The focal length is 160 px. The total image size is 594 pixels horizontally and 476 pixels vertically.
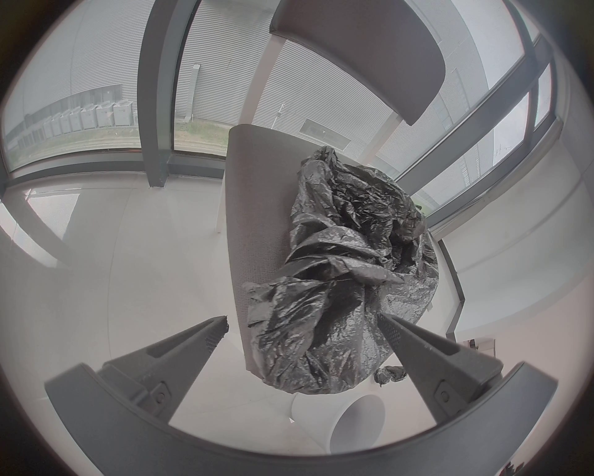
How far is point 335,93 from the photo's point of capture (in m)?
0.512

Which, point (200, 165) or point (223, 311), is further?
point (200, 165)

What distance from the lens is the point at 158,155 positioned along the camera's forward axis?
40.0 centimetres

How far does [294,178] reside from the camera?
21.2 centimetres

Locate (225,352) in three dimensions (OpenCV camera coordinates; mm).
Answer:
(-222, 349, 407)

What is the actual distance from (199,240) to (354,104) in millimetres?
866

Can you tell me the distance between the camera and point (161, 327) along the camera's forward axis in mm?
349

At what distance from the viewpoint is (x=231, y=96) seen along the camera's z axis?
17.56 inches

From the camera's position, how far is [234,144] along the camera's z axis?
0.211 m

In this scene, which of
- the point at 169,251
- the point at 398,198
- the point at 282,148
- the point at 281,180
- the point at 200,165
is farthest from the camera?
the point at 200,165

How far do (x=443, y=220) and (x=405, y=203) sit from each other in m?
2.631

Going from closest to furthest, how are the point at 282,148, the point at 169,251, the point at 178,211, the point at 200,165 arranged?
the point at 282,148, the point at 169,251, the point at 178,211, the point at 200,165

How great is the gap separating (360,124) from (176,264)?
0.998 m

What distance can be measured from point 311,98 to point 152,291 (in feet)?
2.973

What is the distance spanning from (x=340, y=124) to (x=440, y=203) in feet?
6.679

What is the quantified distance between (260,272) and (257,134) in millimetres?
228

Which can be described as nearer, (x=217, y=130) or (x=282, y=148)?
(x=282, y=148)

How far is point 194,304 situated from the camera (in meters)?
0.432

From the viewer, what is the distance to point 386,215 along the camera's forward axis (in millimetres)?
156

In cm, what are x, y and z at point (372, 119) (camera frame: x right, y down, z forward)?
(37.7, -59.9, 64.0)

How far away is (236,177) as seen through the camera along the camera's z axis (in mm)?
178

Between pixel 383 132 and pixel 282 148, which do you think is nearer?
pixel 282 148

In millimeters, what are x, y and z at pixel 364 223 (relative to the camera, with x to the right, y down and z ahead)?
(72, -16, 161)
